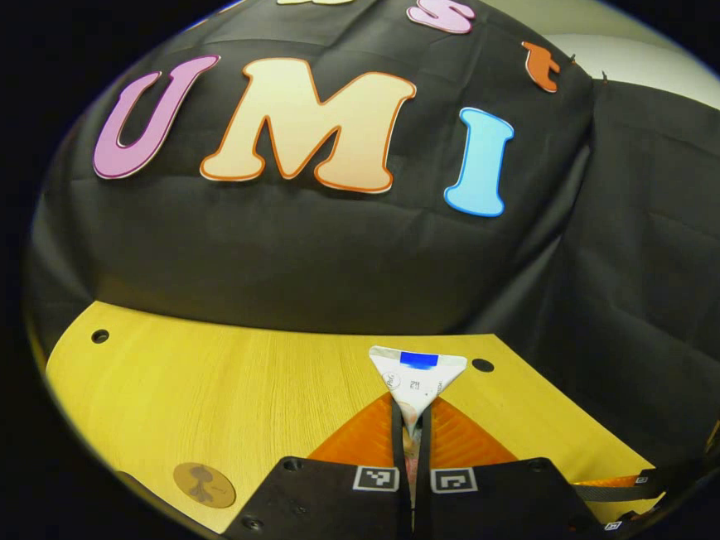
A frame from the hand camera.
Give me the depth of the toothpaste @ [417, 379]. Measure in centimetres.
12.0 centimetres
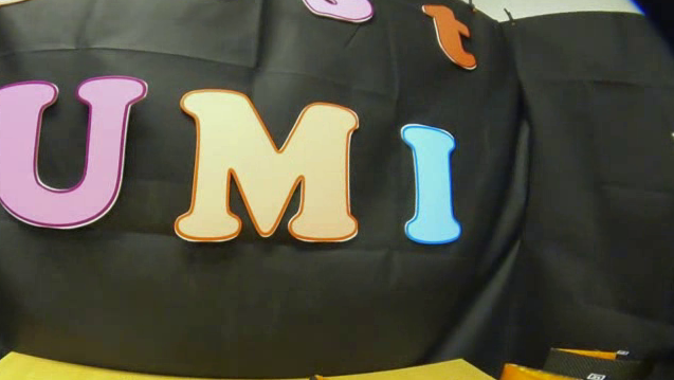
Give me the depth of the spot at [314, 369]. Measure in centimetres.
63.1 centimetres
